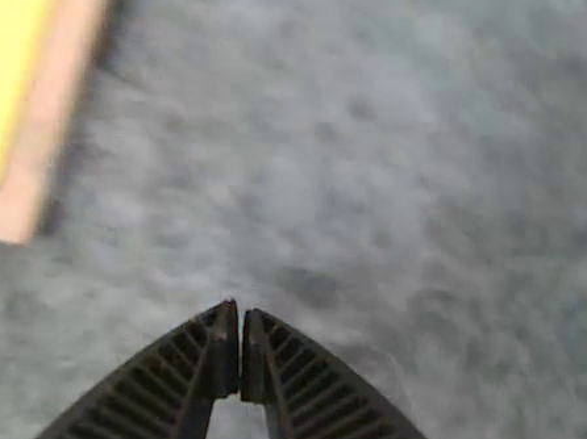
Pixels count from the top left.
Estimate the camera's range to the point at 398,242. Answer: Somewhere near 0.149 meters.
Please give distance of the point at 434,371 from the point at 192,339. Answer: That's roughly 0.069 meters.
How much is the distance from the point at 371,150 to the point at 70,274? Answer: Best guess: 0.078 meters.
Quick one: depth of the point at 371,150? Answer: I'd estimate 0.148 meters.
closer one? the point at 192,339 / the point at 448,337 Answer: The point at 192,339 is the nearer one.
